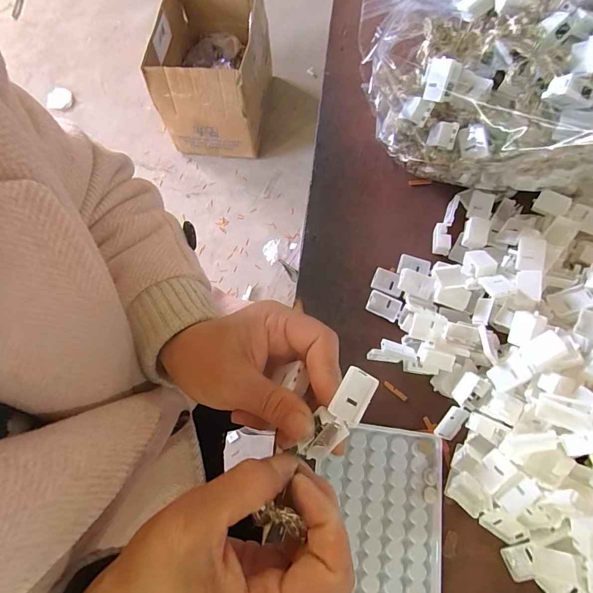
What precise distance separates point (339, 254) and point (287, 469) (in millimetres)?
205

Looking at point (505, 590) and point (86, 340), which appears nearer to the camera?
point (86, 340)

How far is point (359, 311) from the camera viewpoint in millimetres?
326

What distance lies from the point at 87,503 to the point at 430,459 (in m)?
0.229

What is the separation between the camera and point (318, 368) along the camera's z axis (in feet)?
0.675

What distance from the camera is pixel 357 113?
39.1 centimetres

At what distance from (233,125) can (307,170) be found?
0.272 metres

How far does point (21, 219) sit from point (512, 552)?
372mm

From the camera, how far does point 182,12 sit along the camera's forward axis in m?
1.161

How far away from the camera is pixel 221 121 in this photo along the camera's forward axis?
1.072 meters

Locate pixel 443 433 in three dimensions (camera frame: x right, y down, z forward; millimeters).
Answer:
(114, 106, 287)

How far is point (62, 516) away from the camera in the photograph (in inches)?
6.69

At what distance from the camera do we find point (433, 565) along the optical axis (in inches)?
10.44

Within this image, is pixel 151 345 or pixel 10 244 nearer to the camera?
pixel 10 244

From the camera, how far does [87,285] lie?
21.3 cm

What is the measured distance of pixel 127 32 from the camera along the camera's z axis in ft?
4.743

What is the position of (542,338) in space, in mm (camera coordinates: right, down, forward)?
(168, 29, 253)

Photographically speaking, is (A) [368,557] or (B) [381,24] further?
(B) [381,24]

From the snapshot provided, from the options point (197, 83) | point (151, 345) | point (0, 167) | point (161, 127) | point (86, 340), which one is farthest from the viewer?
point (161, 127)

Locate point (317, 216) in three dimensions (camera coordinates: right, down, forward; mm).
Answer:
(20, -77, 358)

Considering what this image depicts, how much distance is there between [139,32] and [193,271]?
160.5cm

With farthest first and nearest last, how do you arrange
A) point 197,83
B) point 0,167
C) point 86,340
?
point 197,83
point 86,340
point 0,167

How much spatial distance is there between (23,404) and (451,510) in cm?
28.8
